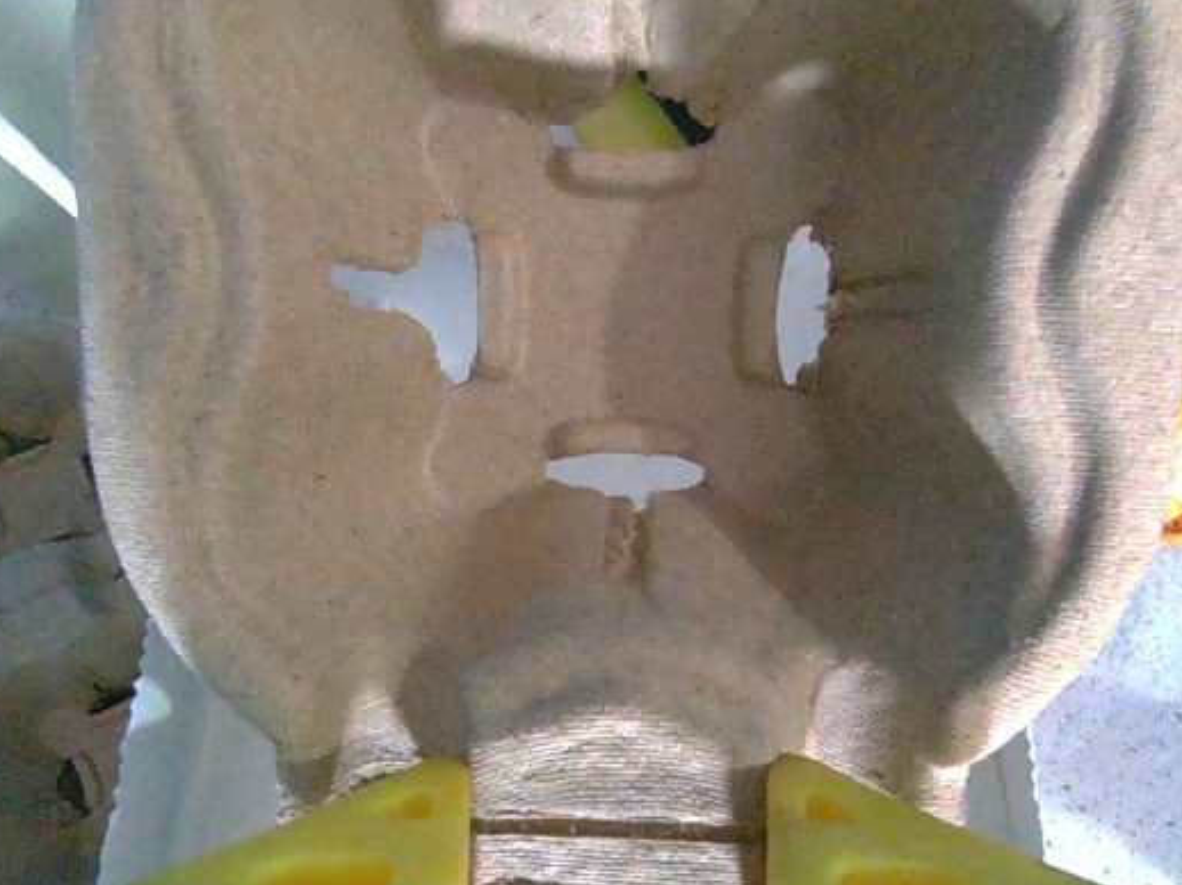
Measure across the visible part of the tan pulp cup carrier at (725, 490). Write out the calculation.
Physical span ≈ 9.8 cm
Opposite edges: (99, 490), (1171, 490)
Apparent span = 1171 - 99 = 1072 px
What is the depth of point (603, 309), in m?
0.12
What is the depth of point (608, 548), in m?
0.10
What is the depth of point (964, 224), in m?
0.09
